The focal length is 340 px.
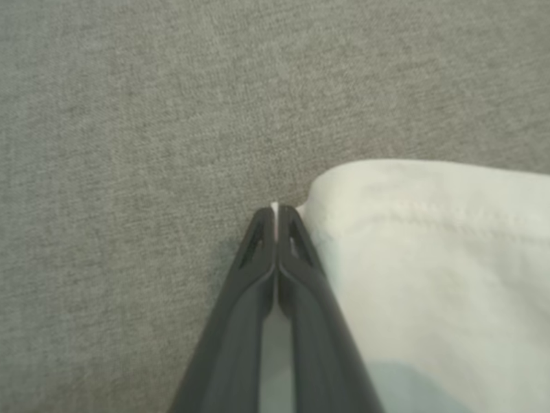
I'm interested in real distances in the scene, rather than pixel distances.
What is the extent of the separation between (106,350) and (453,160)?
0.364 feet

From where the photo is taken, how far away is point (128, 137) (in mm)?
104

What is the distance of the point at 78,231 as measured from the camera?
9.7 cm

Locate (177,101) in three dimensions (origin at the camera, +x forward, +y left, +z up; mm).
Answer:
(106, 31, 34)

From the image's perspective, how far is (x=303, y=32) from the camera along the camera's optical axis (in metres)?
0.111

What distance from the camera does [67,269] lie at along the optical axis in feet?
0.312

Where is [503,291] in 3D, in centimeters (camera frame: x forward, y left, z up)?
(8.8, -5.9, -2.2)

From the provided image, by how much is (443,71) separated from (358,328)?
0.082 metres

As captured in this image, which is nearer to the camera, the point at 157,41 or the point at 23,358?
the point at 23,358

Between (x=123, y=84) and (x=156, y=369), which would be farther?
(x=123, y=84)

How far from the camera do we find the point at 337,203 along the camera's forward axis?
0.310 feet

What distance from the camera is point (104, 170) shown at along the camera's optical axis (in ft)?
0.333

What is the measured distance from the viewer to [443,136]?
10.0 centimetres

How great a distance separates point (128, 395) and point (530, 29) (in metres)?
0.164

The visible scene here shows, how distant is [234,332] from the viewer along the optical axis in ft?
0.217

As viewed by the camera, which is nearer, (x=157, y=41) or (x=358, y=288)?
(x=358, y=288)

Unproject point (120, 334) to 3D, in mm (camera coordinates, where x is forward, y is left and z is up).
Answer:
(91, 42, -35)

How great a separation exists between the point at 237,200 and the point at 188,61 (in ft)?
0.169

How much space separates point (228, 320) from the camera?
6.8 cm

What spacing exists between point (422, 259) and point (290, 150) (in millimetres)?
48

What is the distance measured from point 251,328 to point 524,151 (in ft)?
0.302
